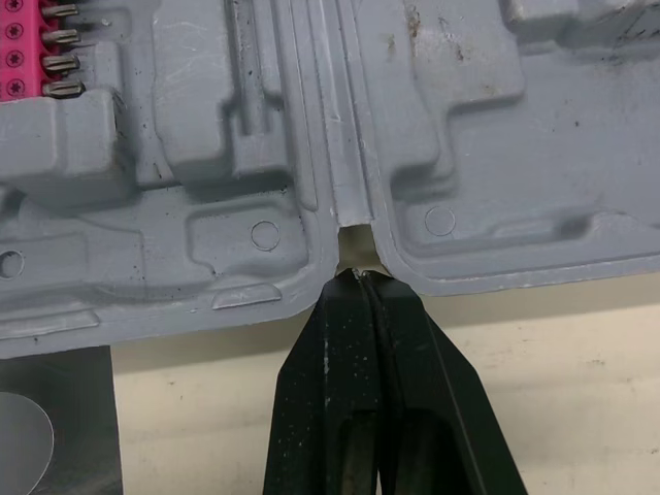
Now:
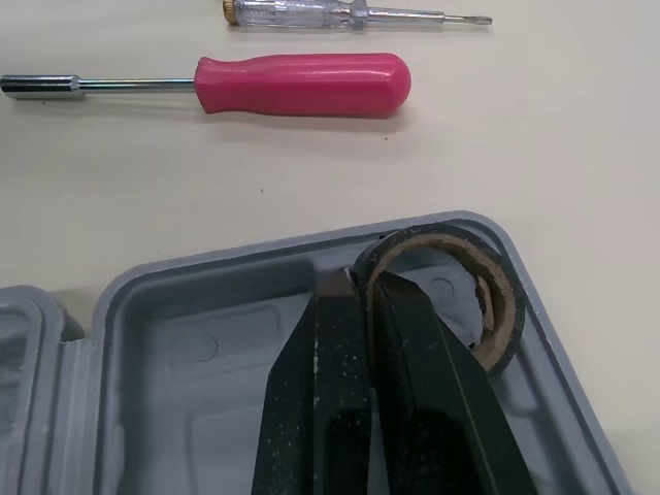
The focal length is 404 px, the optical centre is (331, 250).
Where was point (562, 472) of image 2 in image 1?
out of view
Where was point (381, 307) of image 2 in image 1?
on the gripper
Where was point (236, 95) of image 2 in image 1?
out of view
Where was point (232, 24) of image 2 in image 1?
out of view
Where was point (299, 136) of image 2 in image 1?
out of view
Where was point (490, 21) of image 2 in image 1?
out of view
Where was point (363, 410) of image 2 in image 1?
on the gripper
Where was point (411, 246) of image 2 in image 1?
out of view
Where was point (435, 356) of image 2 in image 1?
on the gripper
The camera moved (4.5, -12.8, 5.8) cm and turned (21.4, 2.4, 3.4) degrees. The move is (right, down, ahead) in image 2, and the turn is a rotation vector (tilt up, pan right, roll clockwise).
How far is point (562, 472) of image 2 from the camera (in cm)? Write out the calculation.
In image 1: out of view, so can't triangulate
Estimated depth ≈ 9.6 cm
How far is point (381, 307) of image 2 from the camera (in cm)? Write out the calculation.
In image 1: it moves with the camera, so can't triangulate
Estimated depth ≈ 7.8 cm
